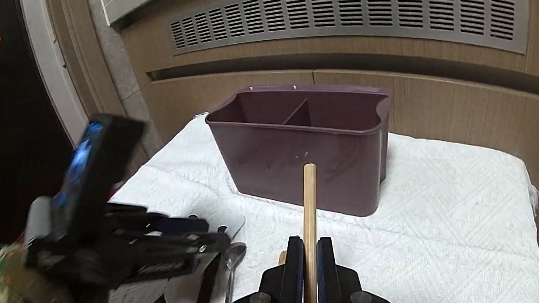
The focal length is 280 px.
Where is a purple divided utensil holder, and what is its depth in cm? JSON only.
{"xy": [269, 130], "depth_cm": 24.9}
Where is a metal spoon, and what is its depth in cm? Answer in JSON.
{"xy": [234, 253], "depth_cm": 26.8}
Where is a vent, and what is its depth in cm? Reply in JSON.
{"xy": [383, 5], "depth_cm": 27.8}
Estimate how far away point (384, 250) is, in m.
0.24
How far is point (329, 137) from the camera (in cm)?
22.9
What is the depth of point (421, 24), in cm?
27.2
